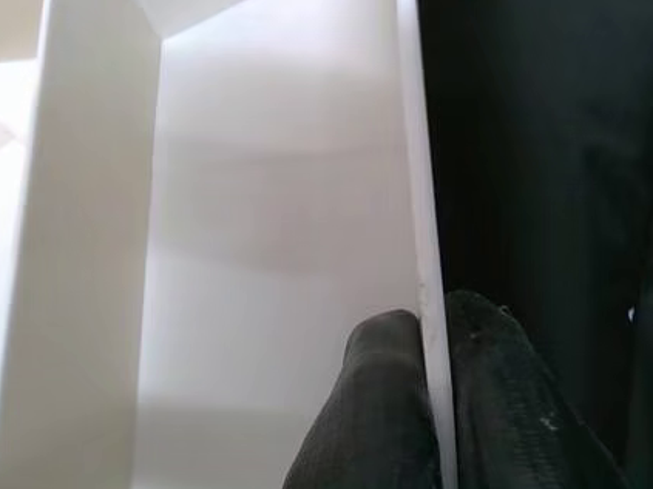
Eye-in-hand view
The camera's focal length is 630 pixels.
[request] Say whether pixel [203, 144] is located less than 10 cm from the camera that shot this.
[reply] No
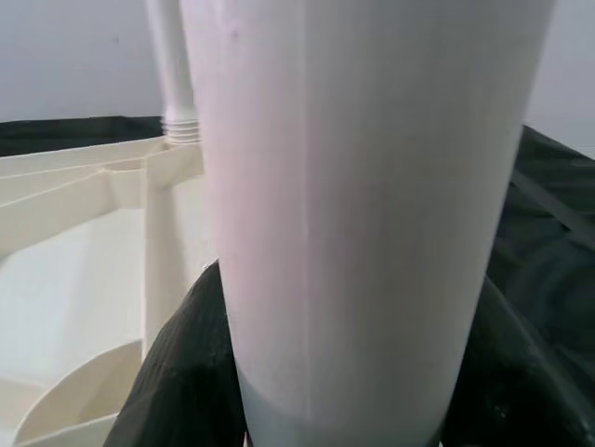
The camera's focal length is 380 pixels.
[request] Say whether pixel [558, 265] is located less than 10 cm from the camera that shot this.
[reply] No
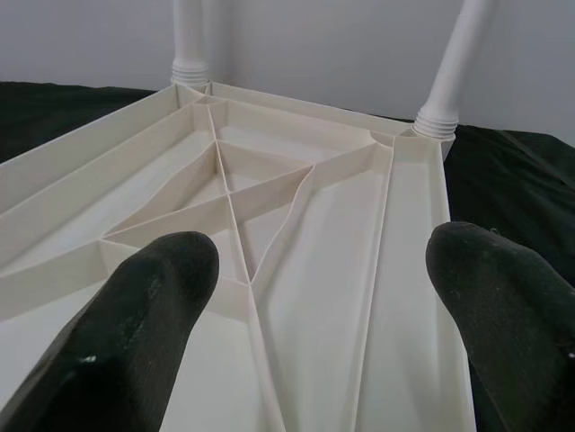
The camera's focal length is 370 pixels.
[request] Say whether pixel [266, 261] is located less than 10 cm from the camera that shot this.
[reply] No
